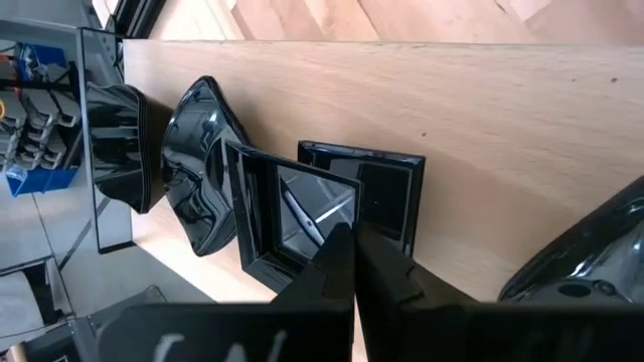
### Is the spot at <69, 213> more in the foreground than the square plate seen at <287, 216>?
no

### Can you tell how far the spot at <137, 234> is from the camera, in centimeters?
Estimated at 32.9 centimeters.

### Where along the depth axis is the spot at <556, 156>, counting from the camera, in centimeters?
Depth: 11.4 centimeters.

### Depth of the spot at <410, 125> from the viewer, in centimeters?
I'd estimate 14.3 centimeters.

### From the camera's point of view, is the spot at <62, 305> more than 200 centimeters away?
yes

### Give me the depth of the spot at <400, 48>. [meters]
It's 0.142 meters away.

